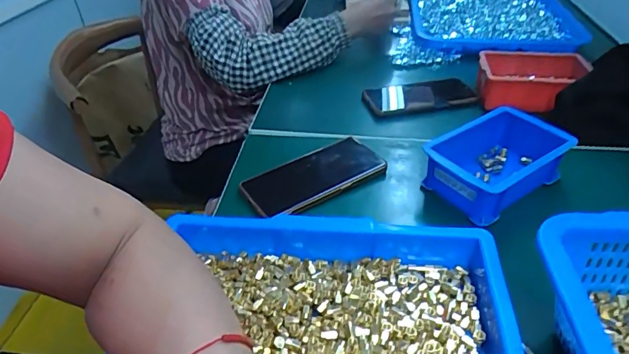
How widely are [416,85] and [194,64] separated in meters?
0.475

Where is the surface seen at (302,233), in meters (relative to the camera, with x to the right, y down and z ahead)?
(-0.011, 0.051, 0.398)

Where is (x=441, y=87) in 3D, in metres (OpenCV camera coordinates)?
(0.205, -0.144, 0.711)

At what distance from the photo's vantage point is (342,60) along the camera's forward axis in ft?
2.727

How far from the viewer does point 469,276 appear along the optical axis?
38.7cm

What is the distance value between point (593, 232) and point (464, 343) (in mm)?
125

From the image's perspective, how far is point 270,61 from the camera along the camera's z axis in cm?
72.5

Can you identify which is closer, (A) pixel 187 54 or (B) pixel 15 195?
(B) pixel 15 195

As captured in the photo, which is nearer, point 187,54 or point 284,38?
point 284,38

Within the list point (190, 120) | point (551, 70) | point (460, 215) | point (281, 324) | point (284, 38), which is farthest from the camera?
point (190, 120)

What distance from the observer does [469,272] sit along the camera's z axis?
1.300ft

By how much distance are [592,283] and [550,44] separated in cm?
60.7

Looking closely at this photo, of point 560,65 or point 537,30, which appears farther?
point 537,30

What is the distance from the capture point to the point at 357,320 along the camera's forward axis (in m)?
0.350

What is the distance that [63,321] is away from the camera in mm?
373

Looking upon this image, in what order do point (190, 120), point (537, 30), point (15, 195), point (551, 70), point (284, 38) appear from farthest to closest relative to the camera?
point (190, 120) > point (537, 30) > point (284, 38) > point (551, 70) > point (15, 195)

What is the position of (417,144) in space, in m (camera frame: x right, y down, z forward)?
(0.131, -0.041, 0.561)

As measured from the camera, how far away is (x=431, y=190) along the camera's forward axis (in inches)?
19.49

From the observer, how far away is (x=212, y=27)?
734 mm

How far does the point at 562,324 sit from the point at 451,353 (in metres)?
0.088

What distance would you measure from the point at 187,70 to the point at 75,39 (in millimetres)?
580

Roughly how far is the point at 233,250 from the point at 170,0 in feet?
1.850

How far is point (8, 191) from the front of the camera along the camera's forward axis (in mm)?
229
